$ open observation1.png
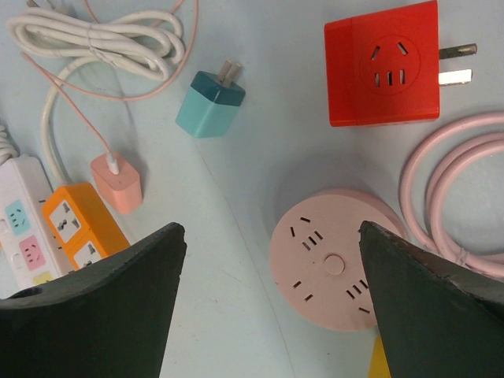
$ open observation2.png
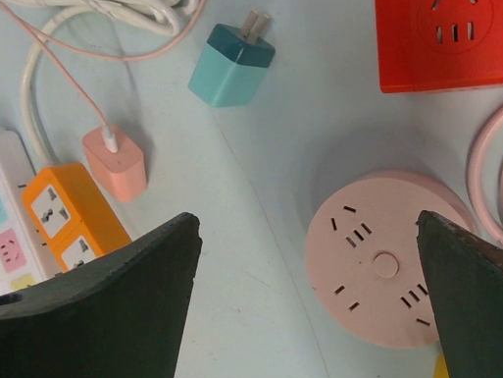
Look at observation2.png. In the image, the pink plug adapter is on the left.
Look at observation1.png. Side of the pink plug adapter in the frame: left.
